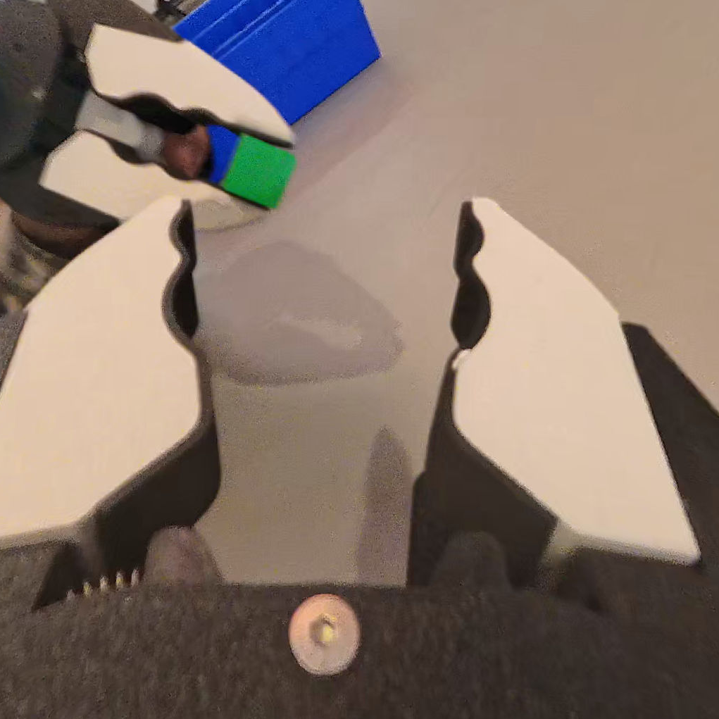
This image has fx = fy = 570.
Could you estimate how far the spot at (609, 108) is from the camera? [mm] 357
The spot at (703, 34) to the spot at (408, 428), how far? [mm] 320
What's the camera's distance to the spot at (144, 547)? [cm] 7
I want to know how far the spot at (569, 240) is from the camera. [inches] 13
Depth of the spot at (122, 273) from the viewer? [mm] 95
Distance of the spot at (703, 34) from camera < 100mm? no
